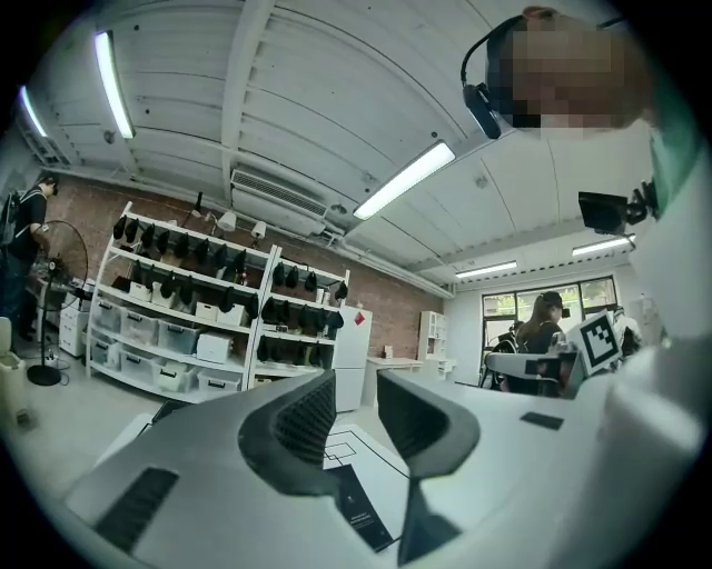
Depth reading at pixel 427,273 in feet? Around 13.2 feet
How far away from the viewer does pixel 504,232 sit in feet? Around 6.6 feet
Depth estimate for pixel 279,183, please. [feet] Around 6.2 feet
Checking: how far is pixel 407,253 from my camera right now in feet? Around 11.1 feet
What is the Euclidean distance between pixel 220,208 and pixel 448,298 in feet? Around 18.6 feet
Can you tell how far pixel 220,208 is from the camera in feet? Around 6.6 feet
